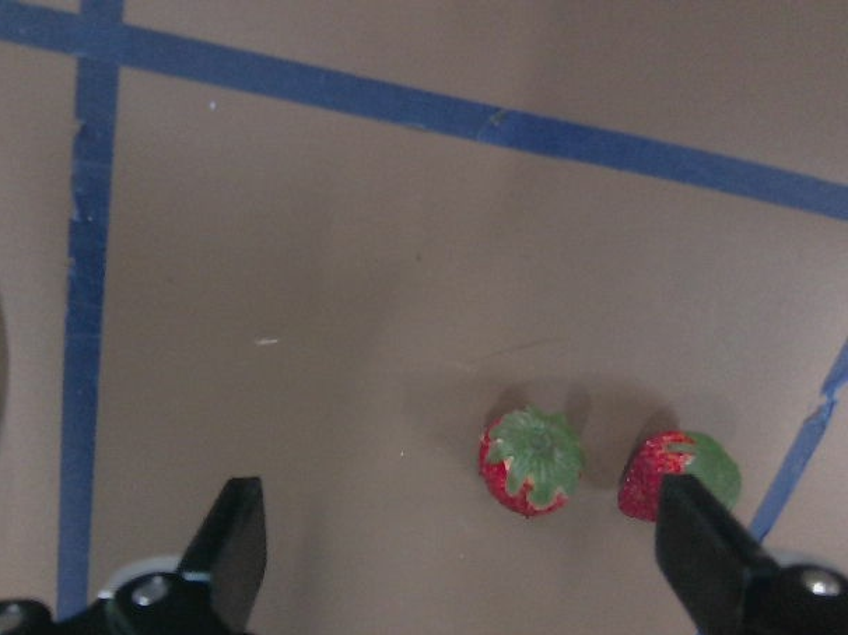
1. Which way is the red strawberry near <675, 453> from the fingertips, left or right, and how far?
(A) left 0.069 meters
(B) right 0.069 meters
(B) right 0.069 meters
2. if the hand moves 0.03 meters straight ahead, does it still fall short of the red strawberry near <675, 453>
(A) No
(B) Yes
(B) Yes
